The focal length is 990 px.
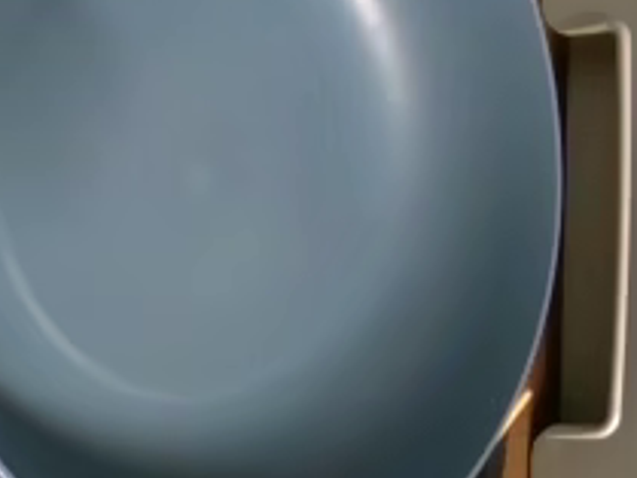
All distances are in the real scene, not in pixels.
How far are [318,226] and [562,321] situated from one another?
0.142m

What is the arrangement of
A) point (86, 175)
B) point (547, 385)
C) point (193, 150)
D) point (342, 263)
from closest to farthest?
1. point (86, 175)
2. point (193, 150)
3. point (342, 263)
4. point (547, 385)

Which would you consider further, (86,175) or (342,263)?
(342,263)

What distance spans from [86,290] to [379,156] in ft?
0.348

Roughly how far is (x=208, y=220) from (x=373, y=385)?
69mm

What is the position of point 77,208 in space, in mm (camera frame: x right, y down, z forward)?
(-58, -7, 238)

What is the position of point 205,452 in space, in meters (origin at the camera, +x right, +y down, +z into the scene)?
(-0.030, 0.057, 0.259)

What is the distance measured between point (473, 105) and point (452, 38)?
20 millimetres

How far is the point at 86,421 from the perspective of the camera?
23.6 centimetres

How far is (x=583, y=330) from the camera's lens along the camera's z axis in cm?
37.8

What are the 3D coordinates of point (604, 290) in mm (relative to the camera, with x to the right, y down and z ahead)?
(106, 20, 368)

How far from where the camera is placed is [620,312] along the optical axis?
1.176ft

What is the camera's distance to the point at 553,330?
15.34 inches

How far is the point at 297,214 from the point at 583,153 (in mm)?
143

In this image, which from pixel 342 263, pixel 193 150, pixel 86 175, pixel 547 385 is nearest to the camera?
pixel 86 175

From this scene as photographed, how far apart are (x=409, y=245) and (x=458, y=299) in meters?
0.023

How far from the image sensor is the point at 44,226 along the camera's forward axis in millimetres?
232

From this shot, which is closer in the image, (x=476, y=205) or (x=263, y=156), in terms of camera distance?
(x=263, y=156)

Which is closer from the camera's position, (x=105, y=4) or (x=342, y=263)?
(x=105, y=4)

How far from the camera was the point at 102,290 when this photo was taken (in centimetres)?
24.2

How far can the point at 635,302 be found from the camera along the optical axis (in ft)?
1.172

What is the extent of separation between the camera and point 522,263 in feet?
0.974

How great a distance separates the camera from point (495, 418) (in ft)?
0.914
